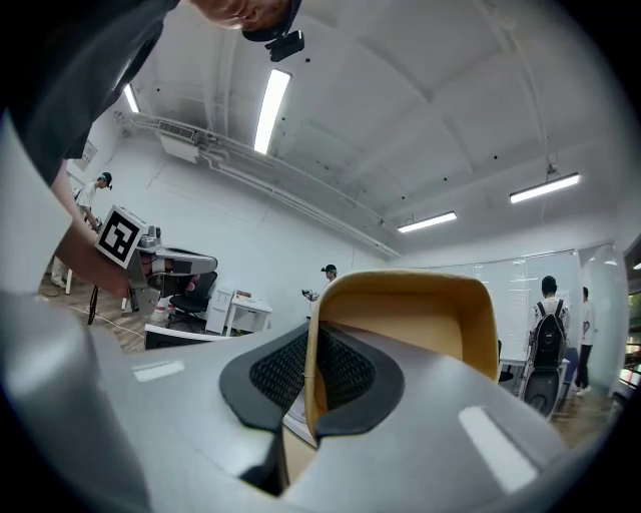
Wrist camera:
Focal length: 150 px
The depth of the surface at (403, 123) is one hundred seventy-seven centimetres.
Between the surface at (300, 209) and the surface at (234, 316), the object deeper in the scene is the surface at (300, 209).
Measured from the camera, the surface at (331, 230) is three hundred eighty-one centimetres away.
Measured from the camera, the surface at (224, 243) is two hundred seventy-four centimetres away.
